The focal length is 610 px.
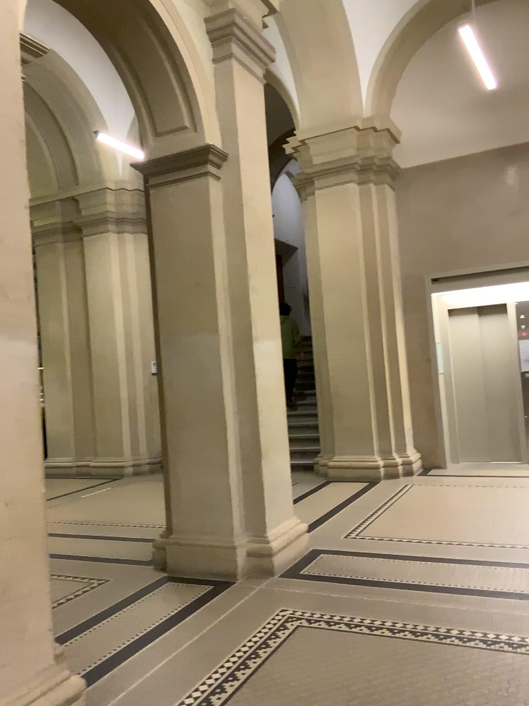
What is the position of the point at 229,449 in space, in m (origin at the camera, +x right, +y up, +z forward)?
(-0.27, -0.73, 4.61)

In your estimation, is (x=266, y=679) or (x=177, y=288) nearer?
(x=266, y=679)

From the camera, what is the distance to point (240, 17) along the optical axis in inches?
187

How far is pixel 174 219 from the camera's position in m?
4.67

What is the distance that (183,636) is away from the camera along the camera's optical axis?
352cm

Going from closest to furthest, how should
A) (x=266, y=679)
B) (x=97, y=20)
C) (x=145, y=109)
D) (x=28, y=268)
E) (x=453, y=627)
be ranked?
(x=28, y=268)
(x=266, y=679)
(x=453, y=627)
(x=97, y=20)
(x=145, y=109)

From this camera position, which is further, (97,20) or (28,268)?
(97,20)

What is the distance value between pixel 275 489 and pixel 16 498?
2559 mm

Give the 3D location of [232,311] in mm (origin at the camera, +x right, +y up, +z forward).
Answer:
(-252, 324, 4738)

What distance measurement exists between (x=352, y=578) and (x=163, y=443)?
1696 mm

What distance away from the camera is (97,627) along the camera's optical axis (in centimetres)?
369

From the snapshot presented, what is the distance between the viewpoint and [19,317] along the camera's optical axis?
8.63 ft

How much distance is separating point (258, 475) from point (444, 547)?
1516mm

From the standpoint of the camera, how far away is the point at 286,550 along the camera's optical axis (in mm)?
4848

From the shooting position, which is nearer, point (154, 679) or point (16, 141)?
point (16, 141)

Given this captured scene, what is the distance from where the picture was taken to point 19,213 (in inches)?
106

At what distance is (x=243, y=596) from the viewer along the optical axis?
4056mm

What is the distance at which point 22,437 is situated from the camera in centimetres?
256

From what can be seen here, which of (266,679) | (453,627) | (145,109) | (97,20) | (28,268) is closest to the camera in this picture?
(28,268)

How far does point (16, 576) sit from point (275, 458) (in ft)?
8.35

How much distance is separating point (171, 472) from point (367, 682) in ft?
7.42

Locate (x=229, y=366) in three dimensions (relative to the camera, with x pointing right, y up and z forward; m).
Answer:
(-0.27, -0.10, 4.70)

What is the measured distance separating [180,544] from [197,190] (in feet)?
8.88
